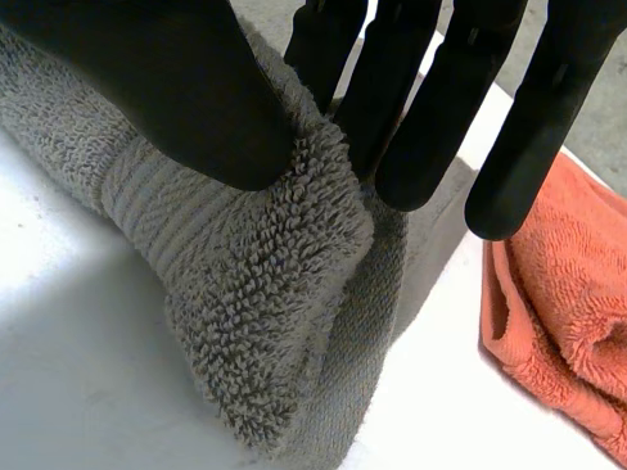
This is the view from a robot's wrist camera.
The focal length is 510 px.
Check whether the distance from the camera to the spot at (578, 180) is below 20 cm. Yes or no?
No.
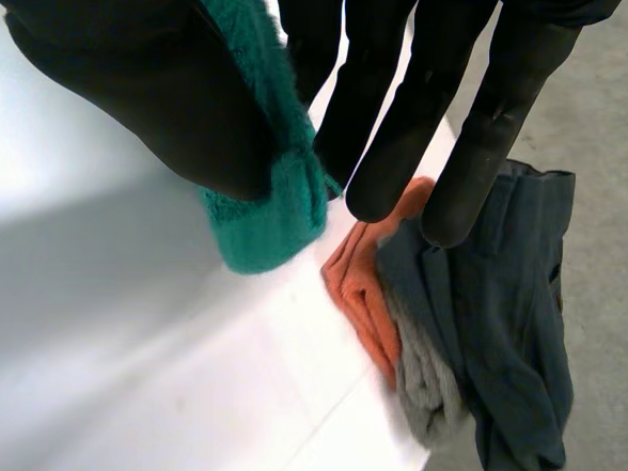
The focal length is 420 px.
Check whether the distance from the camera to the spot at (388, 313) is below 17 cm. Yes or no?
No.
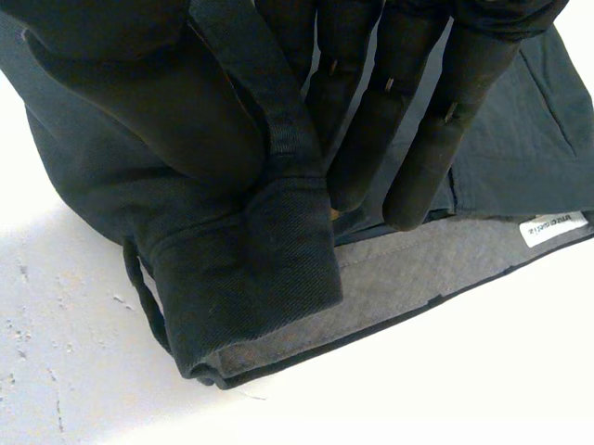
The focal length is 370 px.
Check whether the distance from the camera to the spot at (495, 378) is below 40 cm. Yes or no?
Yes.
